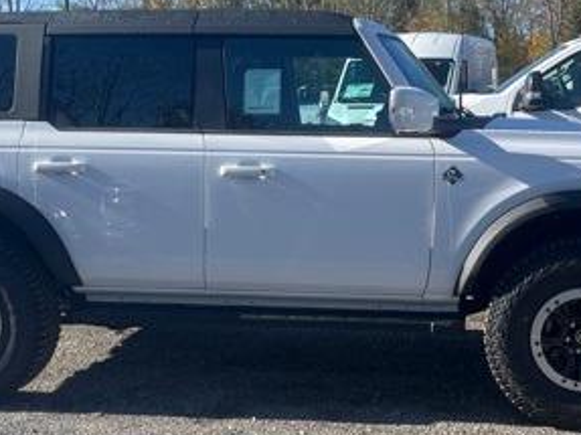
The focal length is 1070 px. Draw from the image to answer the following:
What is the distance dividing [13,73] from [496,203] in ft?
8.62

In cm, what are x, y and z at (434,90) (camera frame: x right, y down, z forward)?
(79, -70, 585)

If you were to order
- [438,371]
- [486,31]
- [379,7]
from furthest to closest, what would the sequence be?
1. [486,31]
2. [379,7]
3. [438,371]

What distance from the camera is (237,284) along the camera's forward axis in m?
5.52

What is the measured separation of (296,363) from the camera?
21.3ft

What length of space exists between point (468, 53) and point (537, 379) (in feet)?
41.3

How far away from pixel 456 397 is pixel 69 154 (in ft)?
7.92

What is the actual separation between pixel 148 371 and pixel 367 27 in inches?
95.0

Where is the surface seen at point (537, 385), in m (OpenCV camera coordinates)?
(1.20, 0.81, 5.14)

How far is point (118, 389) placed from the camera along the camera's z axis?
6078mm

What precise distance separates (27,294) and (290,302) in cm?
136

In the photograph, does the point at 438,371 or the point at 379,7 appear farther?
the point at 379,7

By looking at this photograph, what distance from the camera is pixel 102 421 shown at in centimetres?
552

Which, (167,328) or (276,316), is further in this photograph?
(167,328)

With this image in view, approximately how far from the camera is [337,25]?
5.52 meters

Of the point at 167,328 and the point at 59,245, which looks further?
the point at 167,328

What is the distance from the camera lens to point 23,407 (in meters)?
5.79

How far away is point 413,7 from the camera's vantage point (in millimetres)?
31337

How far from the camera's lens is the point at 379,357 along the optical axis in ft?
21.7

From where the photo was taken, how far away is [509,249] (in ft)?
17.4

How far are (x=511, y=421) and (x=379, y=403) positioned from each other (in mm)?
728

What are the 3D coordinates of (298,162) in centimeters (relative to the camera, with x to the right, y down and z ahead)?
(4, -27, 535)

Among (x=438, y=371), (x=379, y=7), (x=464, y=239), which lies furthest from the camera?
(x=379, y=7)
